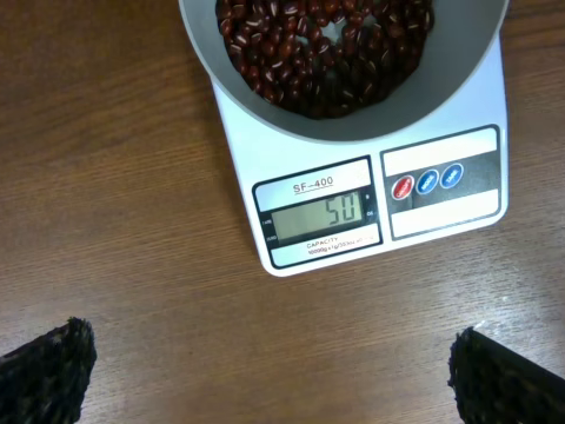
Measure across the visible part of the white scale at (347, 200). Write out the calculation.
Actual size: about 15.2 cm
Opposite edges: (239, 182), (506, 137)
Apparent size = sqrt((506 - 239)^2 + (182 - 137)^2) = 271 px
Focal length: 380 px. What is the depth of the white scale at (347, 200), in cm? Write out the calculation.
Depth = focal length * actual size / apparent size = 380 * 15.2 / 271 = 21.3 cm
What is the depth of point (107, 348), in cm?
25.6
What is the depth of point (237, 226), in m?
0.24
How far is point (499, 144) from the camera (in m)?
0.21
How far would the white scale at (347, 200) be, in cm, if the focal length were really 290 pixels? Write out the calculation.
Depth = focal length * actual size / apparent size = 290 * 15.2 / 271 = 16.3 cm
